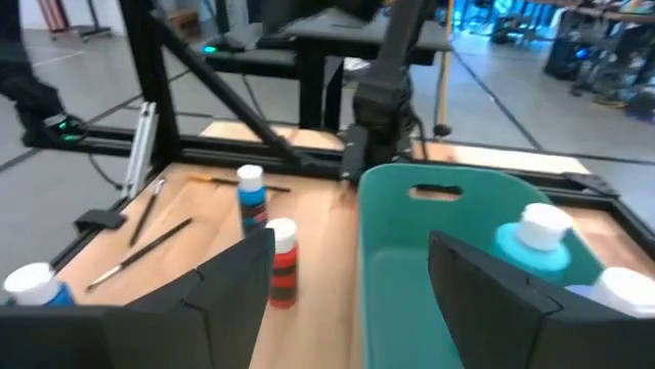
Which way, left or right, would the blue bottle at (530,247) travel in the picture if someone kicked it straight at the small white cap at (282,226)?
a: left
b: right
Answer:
a
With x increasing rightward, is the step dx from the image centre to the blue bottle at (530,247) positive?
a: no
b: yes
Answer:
b
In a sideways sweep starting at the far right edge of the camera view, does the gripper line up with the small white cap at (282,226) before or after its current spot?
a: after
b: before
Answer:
a
